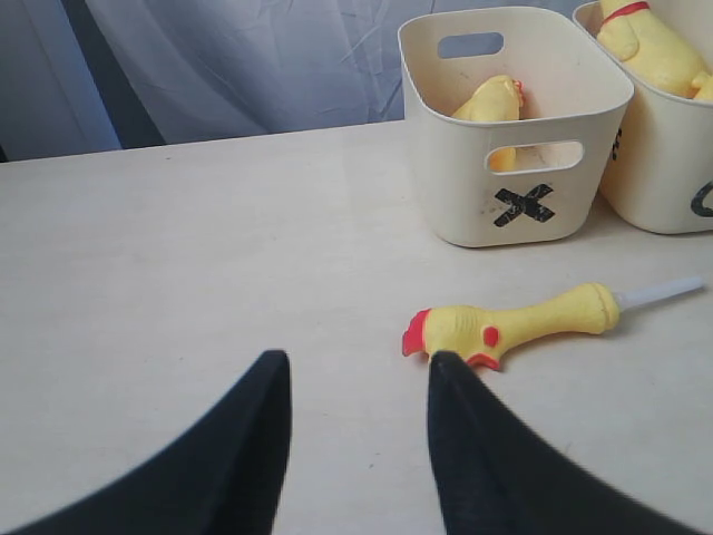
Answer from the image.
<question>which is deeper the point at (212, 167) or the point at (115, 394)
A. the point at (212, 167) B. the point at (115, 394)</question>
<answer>A.</answer>
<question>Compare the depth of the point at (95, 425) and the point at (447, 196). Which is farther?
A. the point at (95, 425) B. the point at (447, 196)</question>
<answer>B.</answer>
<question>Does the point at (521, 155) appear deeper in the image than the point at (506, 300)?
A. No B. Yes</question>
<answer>B.</answer>
